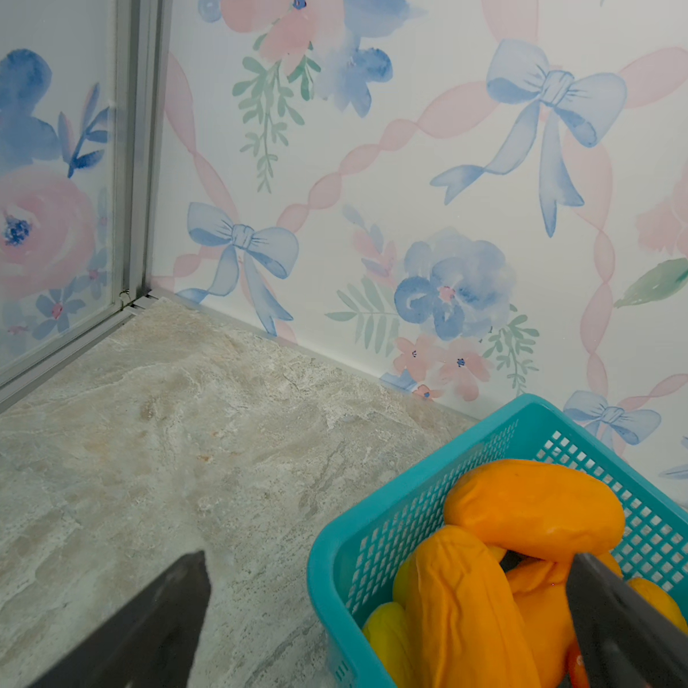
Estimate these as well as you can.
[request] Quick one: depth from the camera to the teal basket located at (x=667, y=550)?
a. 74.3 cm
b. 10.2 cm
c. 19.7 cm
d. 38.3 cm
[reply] d.
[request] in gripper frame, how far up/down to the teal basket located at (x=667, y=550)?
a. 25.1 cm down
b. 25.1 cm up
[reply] a.
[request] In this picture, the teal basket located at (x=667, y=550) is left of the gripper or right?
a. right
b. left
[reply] a.
